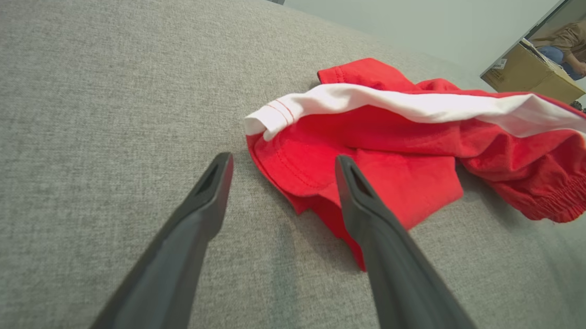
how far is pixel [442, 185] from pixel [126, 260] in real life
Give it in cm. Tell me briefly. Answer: Roughly 18.8 cm in a straight line.
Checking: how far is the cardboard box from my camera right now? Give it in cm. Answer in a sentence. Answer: The camera is 93.3 cm from the cardboard box.
